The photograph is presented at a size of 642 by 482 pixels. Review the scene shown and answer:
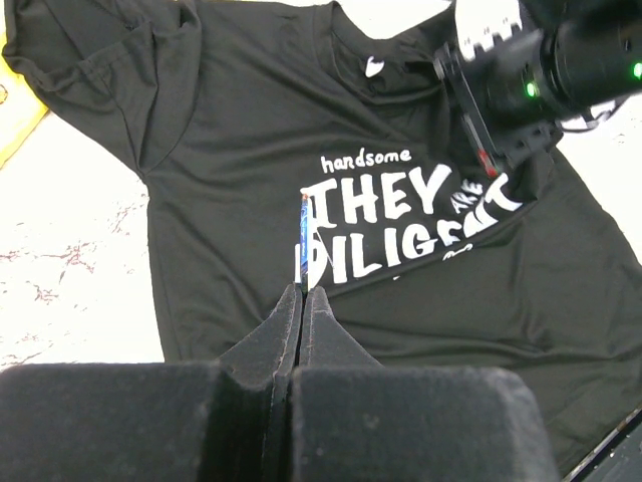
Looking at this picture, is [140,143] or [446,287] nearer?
[140,143]

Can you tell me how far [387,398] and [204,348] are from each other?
32.2cm

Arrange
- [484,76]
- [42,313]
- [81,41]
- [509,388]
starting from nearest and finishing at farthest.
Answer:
1. [509,388]
2. [484,76]
3. [42,313]
4. [81,41]

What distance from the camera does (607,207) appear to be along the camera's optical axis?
42.2cm

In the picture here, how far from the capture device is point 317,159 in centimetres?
37.5

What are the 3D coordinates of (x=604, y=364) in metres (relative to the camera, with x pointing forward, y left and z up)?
(0.384, -0.277, -0.117)

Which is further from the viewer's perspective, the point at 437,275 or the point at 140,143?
the point at 437,275

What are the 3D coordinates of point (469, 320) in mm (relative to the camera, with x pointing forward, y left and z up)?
(369, -138, -71)

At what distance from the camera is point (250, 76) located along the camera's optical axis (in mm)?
380

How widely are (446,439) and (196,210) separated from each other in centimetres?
33.9

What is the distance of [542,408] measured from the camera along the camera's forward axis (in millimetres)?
366

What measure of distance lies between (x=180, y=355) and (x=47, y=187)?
18.3cm

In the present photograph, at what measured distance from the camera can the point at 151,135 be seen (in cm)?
34.4

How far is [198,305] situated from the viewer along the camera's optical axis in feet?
1.089

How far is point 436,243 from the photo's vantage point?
0.375 metres

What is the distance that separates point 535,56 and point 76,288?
0.379m

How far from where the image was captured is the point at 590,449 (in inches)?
14.61

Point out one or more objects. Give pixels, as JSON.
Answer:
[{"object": "brooch", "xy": [302, 239]}]
